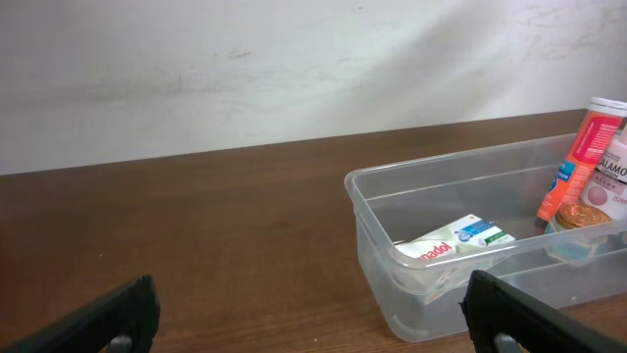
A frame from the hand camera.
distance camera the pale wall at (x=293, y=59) Roughly 0.557 metres
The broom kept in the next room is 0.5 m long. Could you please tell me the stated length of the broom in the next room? 0.5 m
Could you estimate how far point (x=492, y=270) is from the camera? Roughly 0.214 metres
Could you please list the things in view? A clear plastic bin, a white carton, a red tube with a white cap, other packaged items, a brown table, a pale wall and two black gripper fingers.
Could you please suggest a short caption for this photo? A clear plastic bin of small packaged items on a brown wooden table.
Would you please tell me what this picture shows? Two black gripper fingers reach in over a brown wooden table, where a clear plastic bin holding a few packaged items stands on the right in front of a pale wall.
